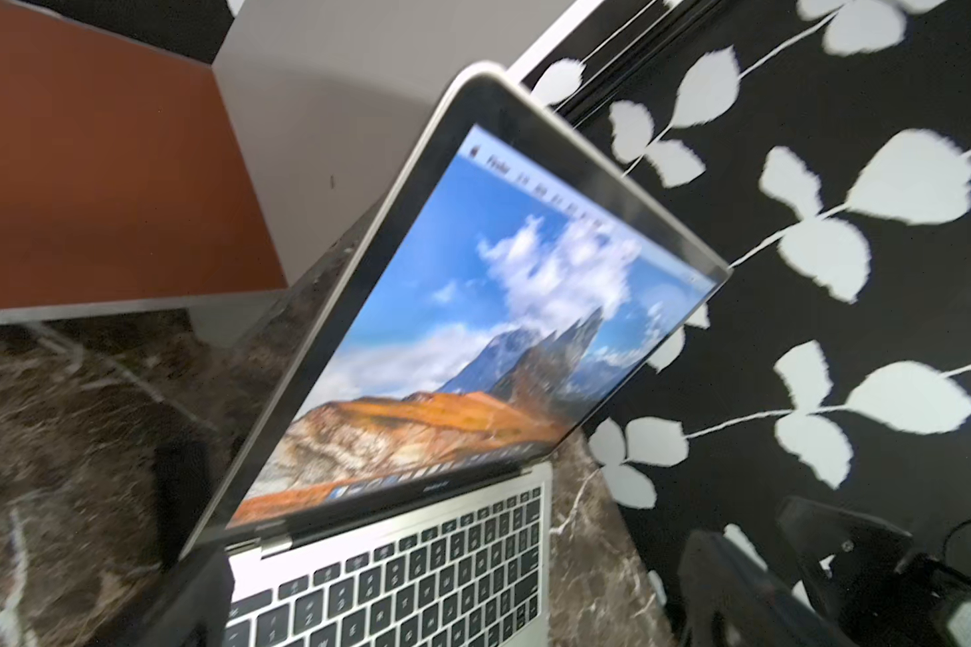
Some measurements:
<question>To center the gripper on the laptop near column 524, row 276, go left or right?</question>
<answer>Right</answer>
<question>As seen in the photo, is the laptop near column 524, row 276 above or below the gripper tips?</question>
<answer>Above</answer>
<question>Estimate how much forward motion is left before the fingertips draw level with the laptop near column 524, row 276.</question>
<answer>About 3.7 in</answer>
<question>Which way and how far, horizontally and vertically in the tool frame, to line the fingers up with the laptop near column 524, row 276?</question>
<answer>1.2 in to the right / 0.9 in up</answer>
